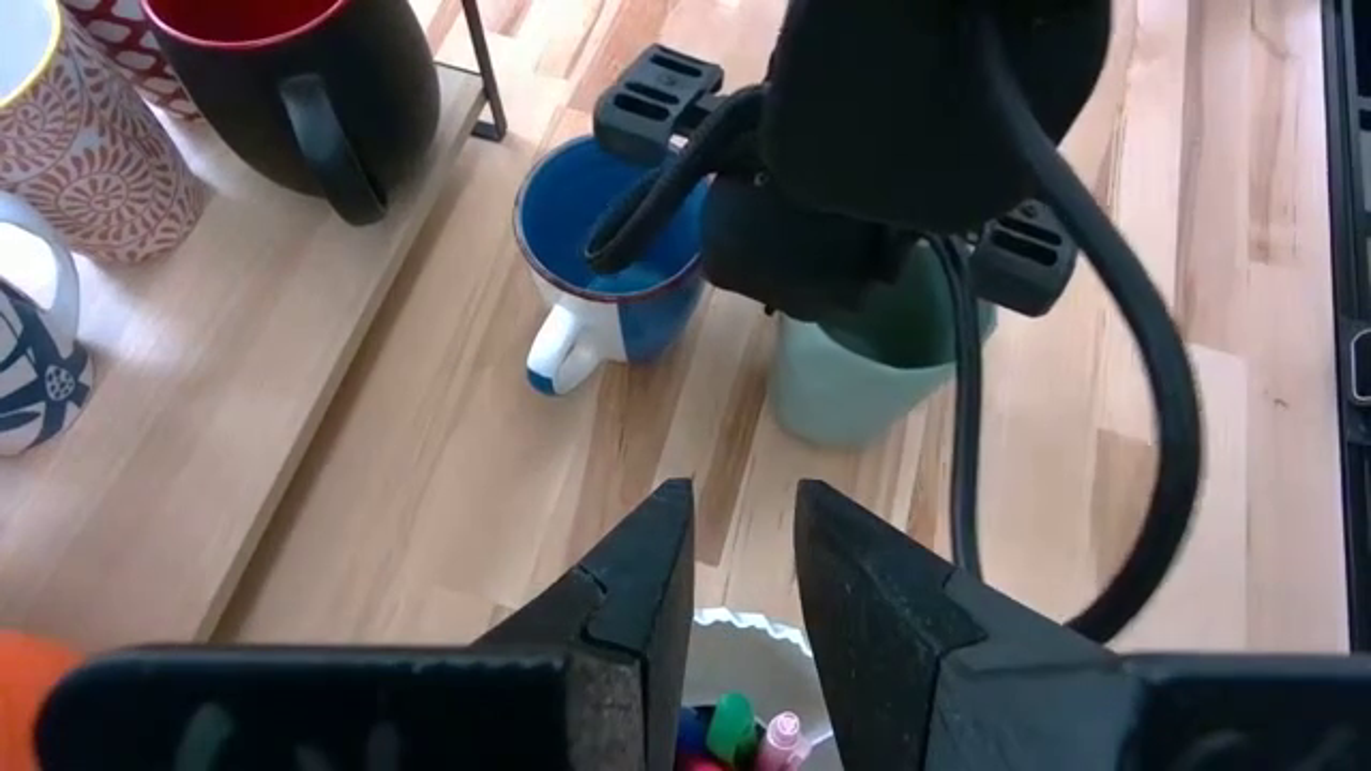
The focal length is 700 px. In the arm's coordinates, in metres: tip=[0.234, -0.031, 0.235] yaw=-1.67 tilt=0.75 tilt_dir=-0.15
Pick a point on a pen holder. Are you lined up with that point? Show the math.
Pen holder: at (750, 656)
Where the gripper would land, going straight down: (693, 629)
Gap right in the picture ≈ 0.014 m
Gap up in the picture ≈ -0.017 m
Picture right, in the arm's axes = (cos(yaw), sin(yaw)) = (cos(-1.67), sin(-1.67)) = (-0.099, -0.995)
Picture up, in the arm's axes = (-sin(yaw), cos(yaw)) = (0.995, -0.099)
Move = gap right × picture right + gap up × picture up = 0.014 × (-0.099, -0.995) + (-0.017) × (0.995, -0.099) = (-0.018, -0.012) m
Goal = tip + move = (0.234, -0.031) + (-0.018, -0.012) = (0.216, -0.043) m
Length of the move = √((-0.018)² + (-0.012)²) = 0.022 m
Lined up (within 0.02 m)? 0.022 ≥ 0.02, so no
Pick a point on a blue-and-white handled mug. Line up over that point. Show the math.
Blue-and-white handled mug: at (622, 313)
Where the gripper would land, going straight down: (693, 629)
Gap right in the picture ≈ -0.033 m
Gap up in the picture ≈ 0.121 m
Picture right, in the arm's axes = (cos(yaw), sin(yaw)) = (cos(-1.67), sin(-1.67)) = (-0.099, -0.995)
Picture up, in the arm's axes = (-sin(yaw), cos(yaw)) = (0.995, -0.099)
Move = gap right × picture right + gap up × picture up = -0.033 × (-0.099, -0.995) + 0.121 × (0.995, -0.099) = (0.124, 0.021) m
Goal = tip + move = (0.234, -0.031) + (0.124, 0.021) = (0.358, -0.010) m
Length of the move = √(0.124² + 0.021²) = 0.126 m
Already lined up (within 0.02 m)? 0.126 ≥ 0.02, so no
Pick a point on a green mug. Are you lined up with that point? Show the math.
Green mug: at (864, 363)
Where the gripper would land, going straight down: (693, 629)
Gap right in the picture ≈ 0.063 m
Gap up in the picture ≈ 0.092 m
Picture right, in the arm's axes = (cos(yaw), sin(yaw)) = (cos(-1.67), sin(-1.67)) = (-0.099, -0.995)
Picture up, in the arm's axes = (-sin(yaw), cos(yaw)) = (0.995, -0.099)
Move = gap right × picture right + gap up × picture up = 0.063 × (-0.099, -0.995) + 0.092 × (0.995, -0.099) = (0.085, -0.072) m
Goal = tip + move = (0.234, -0.031) + (0.085, -0.072) = (0.319, -0.103) m
Length of the move = √(0.085² + (-0.072)²) = 0.111 m
Lined up (within 0.02 m)? 0.111 ≥ 0.02, so no
